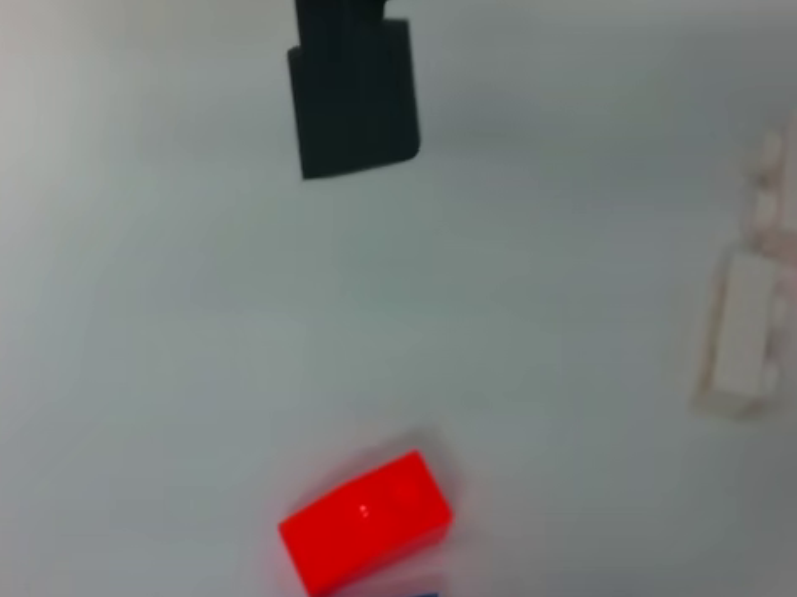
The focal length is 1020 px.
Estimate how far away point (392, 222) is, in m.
0.231
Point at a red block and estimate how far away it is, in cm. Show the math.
Position in the image: (389, 512)
Opposite edges: (293, 561), (438, 489)
Span in pixels = √((438 - 293)² + (561 - 489)²) = 162 px
Physical span ≈ 3.1 cm
Depth = focal length × physical span / span in pixels = 1020 × 3.1 / 162 = 19.5 cm
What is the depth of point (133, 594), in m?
0.203
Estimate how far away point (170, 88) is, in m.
0.245
